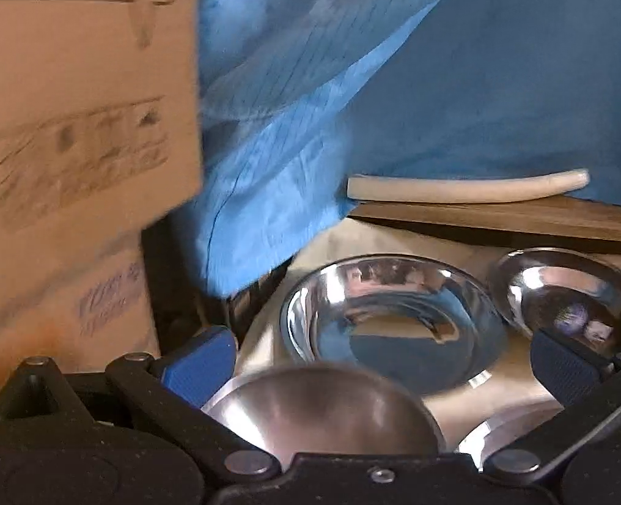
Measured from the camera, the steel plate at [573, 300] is 36.7 cm away.
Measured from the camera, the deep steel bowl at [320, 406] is 26.8 cm away.
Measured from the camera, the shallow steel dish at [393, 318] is 37.4 cm away.
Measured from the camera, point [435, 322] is 36.3 cm away.
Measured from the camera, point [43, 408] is 9.0 cm away.
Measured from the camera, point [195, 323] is 32.9 cm away.
